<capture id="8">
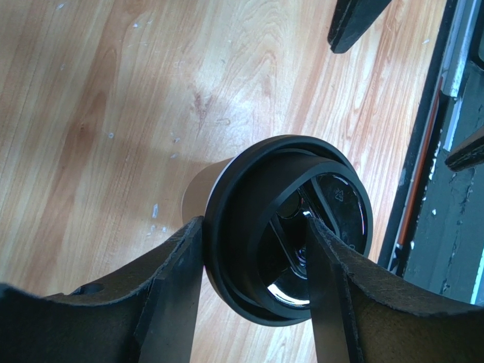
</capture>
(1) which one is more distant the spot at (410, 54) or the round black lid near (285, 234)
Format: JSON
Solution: {"estimate": "spot at (410, 54)"}
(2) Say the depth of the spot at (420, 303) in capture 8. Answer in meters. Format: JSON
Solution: {"estimate_m": 0.06}
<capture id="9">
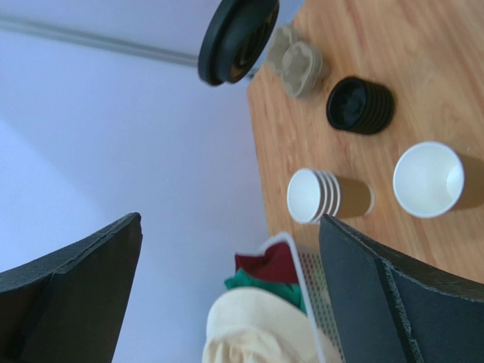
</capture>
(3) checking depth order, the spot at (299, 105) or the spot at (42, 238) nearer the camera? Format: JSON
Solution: {"estimate": "spot at (42, 238)"}
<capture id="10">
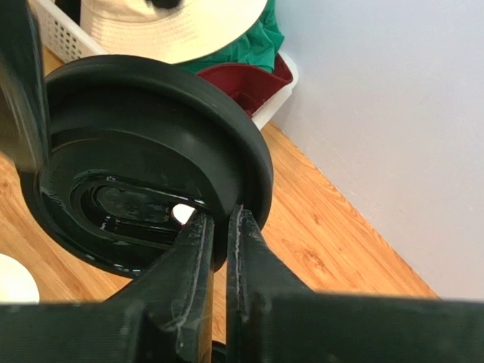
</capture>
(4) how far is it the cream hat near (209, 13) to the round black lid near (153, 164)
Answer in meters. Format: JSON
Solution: {"estimate_m": 0.44}
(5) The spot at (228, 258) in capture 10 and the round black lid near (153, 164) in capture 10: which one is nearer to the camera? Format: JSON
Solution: {"estimate": "spot at (228, 258) in capture 10"}
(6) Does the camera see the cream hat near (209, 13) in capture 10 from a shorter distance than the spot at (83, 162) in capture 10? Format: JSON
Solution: {"estimate": false}
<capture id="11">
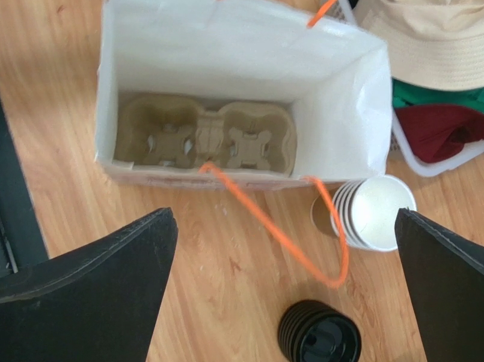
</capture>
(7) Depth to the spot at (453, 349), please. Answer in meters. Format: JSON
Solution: {"estimate_m": 0.09}
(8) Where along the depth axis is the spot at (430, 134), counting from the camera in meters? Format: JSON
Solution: {"estimate_m": 0.48}
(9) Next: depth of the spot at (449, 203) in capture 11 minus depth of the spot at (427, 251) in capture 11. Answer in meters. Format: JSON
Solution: {"estimate_m": 0.52}
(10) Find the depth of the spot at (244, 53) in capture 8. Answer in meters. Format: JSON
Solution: {"estimate_m": 0.24}
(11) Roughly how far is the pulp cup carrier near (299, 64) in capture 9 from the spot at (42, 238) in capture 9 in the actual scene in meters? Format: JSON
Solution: {"estimate_m": 0.66}
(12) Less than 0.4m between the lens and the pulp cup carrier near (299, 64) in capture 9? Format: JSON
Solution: {"estimate": false}
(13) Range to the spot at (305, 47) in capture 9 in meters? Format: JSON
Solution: {"estimate_m": 0.67}
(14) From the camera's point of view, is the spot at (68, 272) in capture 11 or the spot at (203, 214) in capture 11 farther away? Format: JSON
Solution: {"estimate": "spot at (203, 214) in capture 11"}
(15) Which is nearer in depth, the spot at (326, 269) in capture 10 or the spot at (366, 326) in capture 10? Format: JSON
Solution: {"estimate": "spot at (366, 326) in capture 10"}
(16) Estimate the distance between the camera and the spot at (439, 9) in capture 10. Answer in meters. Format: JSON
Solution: {"estimate_m": 0.57}
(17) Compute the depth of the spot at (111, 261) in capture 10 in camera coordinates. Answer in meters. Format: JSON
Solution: {"estimate_m": 0.17}
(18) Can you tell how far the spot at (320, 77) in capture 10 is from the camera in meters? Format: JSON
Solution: {"estimate_m": 0.71}
